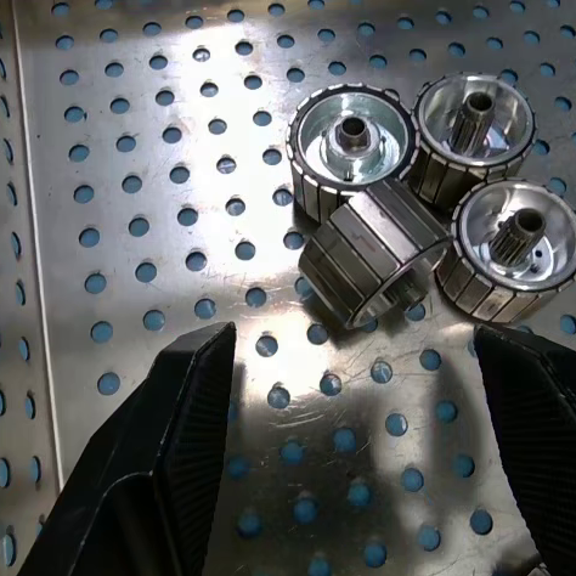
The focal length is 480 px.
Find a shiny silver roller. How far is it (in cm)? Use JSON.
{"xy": [473, 118], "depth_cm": 13.2}
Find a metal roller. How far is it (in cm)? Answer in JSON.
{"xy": [368, 261], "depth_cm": 11.1}
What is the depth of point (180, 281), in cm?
14.0
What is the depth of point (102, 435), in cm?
6.7
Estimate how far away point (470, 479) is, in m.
0.125
